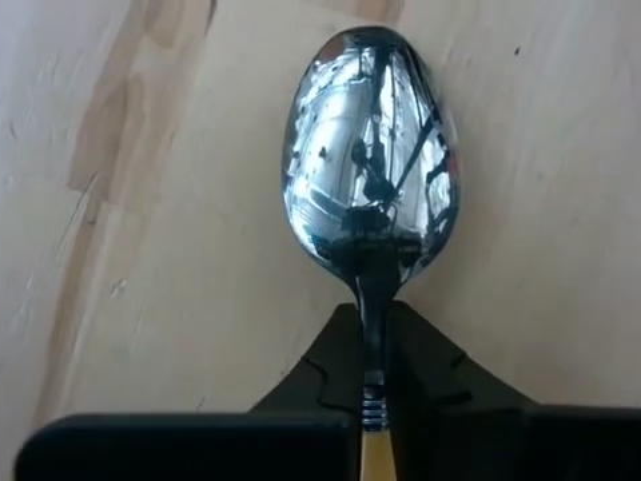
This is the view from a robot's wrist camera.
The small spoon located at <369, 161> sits 93 mm from the camera.
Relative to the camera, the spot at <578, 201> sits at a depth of 100 mm.
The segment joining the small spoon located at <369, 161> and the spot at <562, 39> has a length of 53 mm.
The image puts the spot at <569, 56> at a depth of 97 mm.
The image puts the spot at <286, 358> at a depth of 105 mm.
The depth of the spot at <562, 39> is 97 mm.
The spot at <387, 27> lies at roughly 99 mm from the camera.
